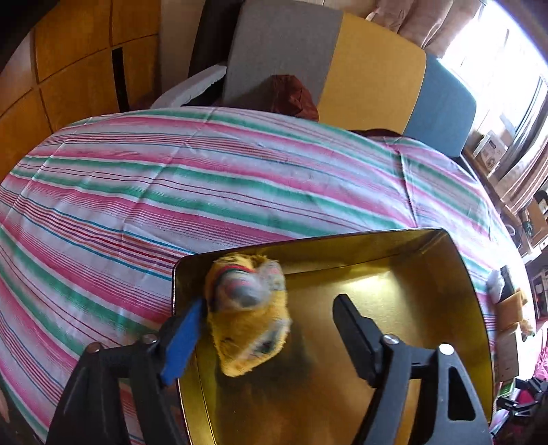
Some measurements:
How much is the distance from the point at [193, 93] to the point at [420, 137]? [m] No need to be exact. 0.90
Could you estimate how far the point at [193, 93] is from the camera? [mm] 462
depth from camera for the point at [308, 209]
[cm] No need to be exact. 23
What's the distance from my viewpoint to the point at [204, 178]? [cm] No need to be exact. 23
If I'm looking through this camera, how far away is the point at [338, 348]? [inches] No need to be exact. 6
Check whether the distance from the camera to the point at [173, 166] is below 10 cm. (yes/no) no
